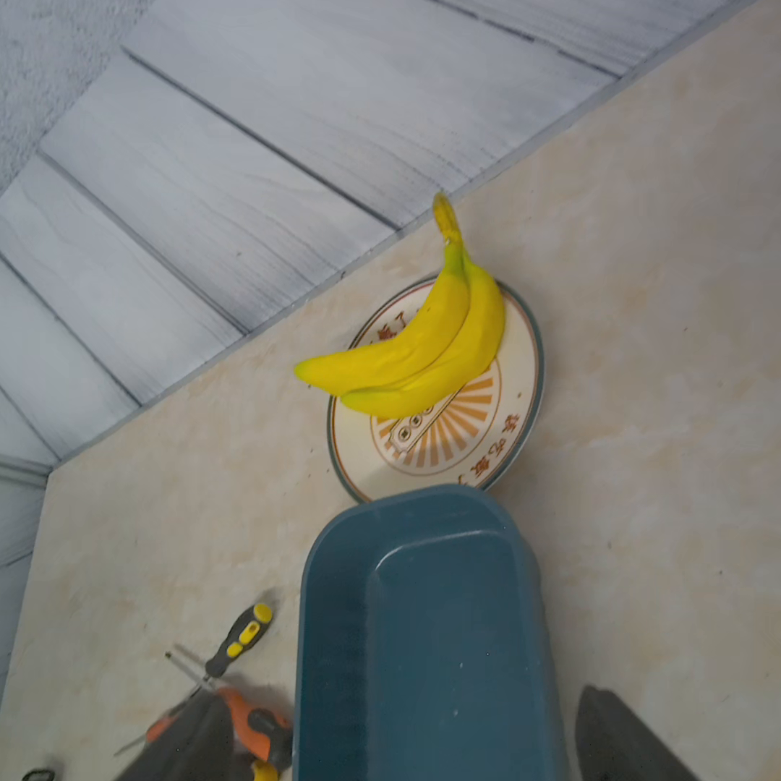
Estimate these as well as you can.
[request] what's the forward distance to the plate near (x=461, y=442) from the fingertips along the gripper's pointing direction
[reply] 26.6 cm.
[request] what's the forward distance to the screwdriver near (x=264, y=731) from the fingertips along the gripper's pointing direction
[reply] 17.3 cm.
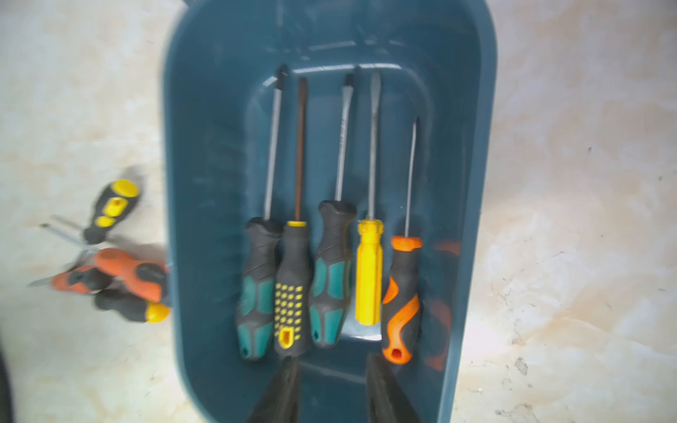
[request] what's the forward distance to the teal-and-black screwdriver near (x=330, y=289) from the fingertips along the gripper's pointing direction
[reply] 6.2 cm.
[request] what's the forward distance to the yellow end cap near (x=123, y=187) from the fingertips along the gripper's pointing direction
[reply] 13.8 cm.
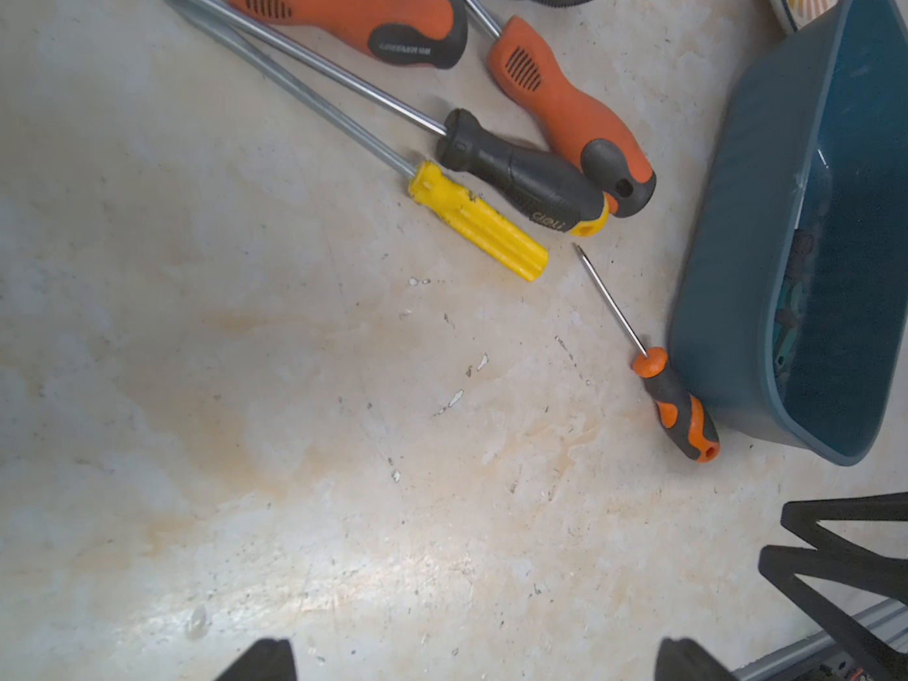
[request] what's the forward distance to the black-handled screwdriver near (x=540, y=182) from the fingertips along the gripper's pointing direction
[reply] 14.8 cm.
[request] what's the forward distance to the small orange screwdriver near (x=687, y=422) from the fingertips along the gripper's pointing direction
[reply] 16.0 cm.
